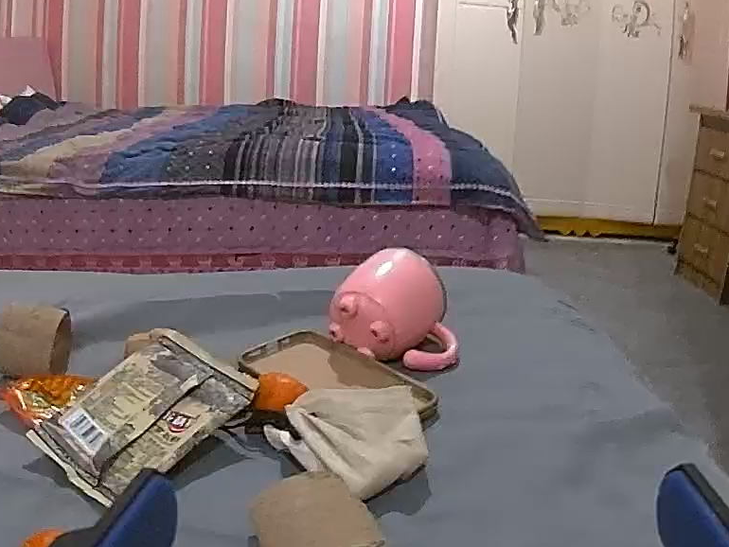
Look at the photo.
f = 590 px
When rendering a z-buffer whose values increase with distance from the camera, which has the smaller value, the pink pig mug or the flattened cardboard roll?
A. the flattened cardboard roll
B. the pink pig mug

A.

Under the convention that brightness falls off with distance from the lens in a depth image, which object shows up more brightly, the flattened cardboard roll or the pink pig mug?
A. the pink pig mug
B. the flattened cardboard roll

B.

